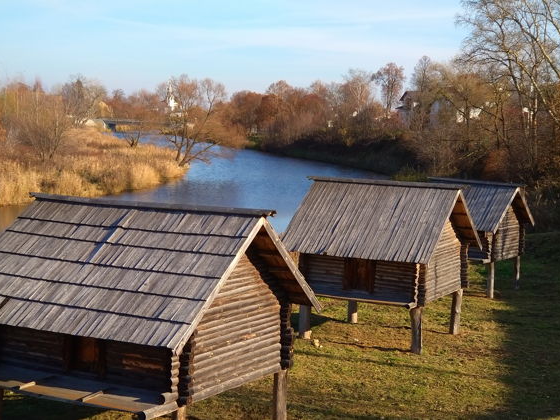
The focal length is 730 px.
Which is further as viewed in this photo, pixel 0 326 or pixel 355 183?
pixel 355 183

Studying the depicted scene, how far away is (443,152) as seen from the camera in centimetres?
5027

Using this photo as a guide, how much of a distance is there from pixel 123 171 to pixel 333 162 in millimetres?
32958

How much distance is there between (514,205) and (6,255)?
17.6 m

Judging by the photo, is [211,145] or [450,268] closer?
[450,268]

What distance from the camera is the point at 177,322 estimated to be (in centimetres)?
848

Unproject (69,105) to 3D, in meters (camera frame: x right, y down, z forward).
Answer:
(-14.43, -7.16, 50.11)

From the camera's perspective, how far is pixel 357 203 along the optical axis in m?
16.6

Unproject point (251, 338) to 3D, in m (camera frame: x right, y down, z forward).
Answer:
(-0.40, 1.79, 10.21)

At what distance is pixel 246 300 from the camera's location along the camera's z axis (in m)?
10.1

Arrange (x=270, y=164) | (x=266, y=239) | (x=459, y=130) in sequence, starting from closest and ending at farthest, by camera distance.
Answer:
1. (x=266, y=239)
2. (x=459, y=130)
3. (x=270, y=164)

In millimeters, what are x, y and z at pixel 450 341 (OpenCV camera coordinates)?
(3987, 3075, 17180)

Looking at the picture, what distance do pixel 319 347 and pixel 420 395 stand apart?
3469mm

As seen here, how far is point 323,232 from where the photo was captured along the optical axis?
635 inches

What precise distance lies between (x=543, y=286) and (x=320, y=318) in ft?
29.2

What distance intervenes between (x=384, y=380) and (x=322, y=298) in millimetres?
7022

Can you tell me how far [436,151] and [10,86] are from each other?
37216mm

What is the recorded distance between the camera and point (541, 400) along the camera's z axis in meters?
13.2

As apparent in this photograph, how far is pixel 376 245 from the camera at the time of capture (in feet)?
50.3

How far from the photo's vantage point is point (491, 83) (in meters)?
42.5

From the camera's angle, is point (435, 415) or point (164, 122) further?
point (164, 122)

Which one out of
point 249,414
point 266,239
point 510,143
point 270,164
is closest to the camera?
point 266,239

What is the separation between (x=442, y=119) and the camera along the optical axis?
194ft
